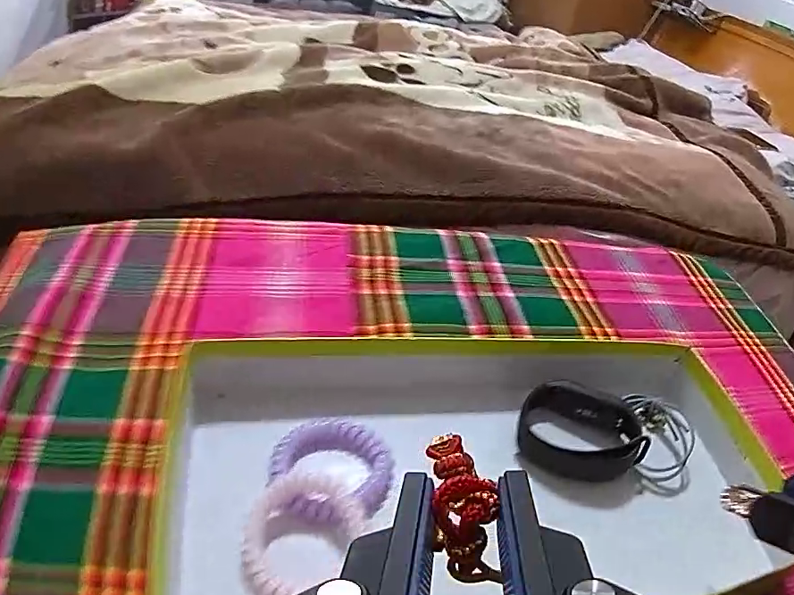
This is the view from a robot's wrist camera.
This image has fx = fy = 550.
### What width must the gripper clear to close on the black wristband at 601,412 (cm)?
Roughly 6.8 cm.

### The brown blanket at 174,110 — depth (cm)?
Roughly 61.9 cm.

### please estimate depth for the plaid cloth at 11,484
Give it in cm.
Roughly 17.6 cm.

